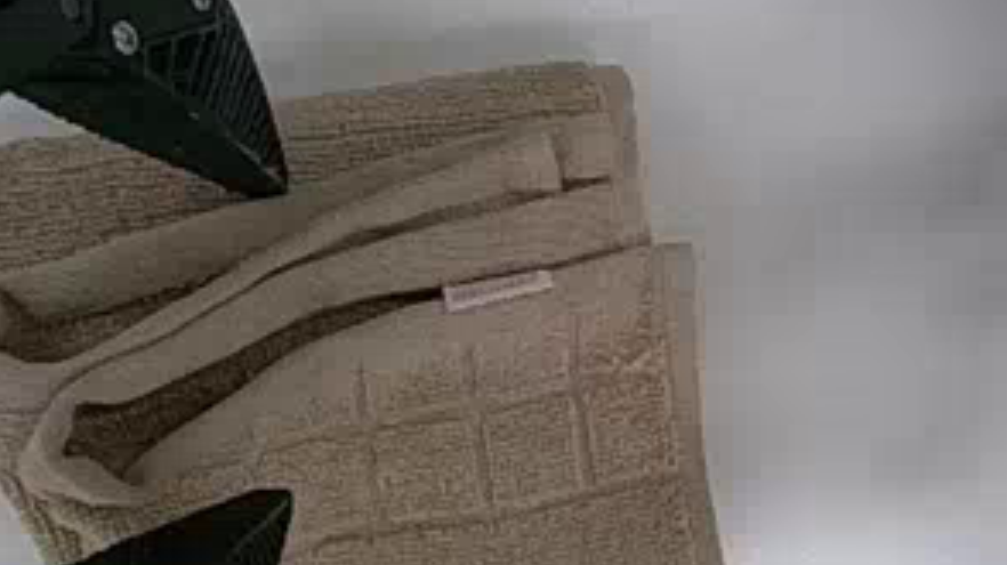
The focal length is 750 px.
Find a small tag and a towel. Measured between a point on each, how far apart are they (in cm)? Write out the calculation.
Small tag: at (501, 289), depth ≈ 20.0 cm
Towel: at (395, 340), depth ≈ 19.8 cm
Gap across the image ≈ 3.1 cm
Depth gap = 20.0 - 19.8 = 0.2 cm
Straight-line distance = √(gap across the image² + depth gap²) = √(3.1² + 0.2²) = 3.1 cm
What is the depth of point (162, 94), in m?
0.14
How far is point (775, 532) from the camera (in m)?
0.28
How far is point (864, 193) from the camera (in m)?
0.26
